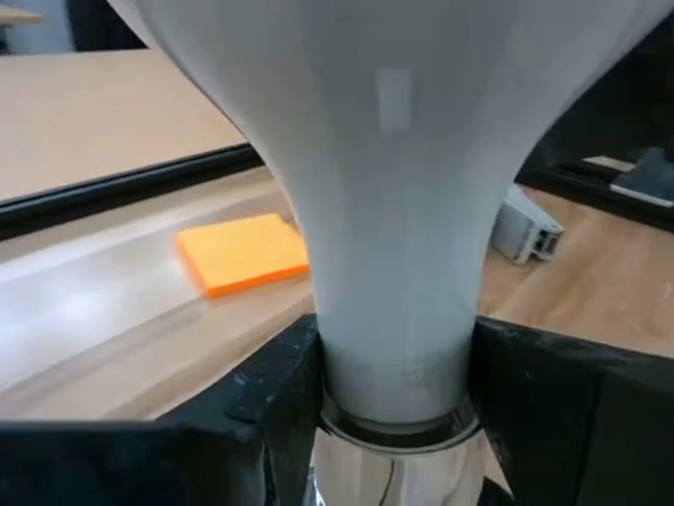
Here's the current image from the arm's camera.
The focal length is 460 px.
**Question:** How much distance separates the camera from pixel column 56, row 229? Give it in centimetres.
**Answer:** 33.8 centimetres, roughly.

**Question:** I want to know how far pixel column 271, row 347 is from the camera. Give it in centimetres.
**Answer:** Roughly 8.5 centimetres from the viewpoint.

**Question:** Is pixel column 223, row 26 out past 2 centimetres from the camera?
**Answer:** yes

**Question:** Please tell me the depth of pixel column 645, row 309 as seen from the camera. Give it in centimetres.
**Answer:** Maybe 30.9 centimetres.

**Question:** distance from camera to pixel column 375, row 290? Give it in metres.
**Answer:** 0.077 metres.

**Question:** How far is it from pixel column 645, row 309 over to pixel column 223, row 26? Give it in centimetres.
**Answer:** It's about 34.8 centimetres.

